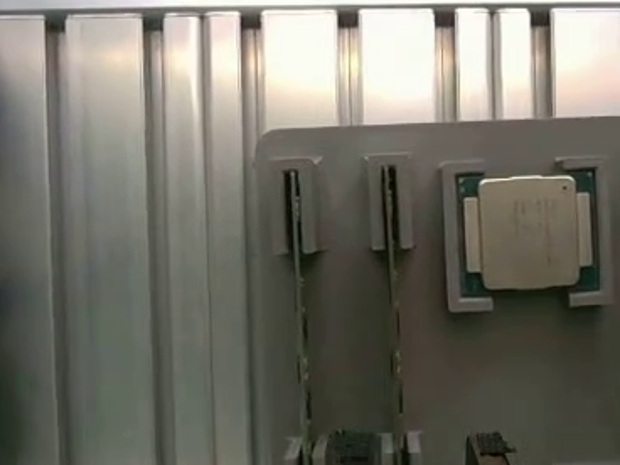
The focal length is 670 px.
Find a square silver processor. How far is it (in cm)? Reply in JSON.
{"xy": [526, 211], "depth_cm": 25.4}
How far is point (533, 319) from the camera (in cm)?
26.8
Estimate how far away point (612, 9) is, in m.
0.277
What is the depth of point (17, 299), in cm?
27.2
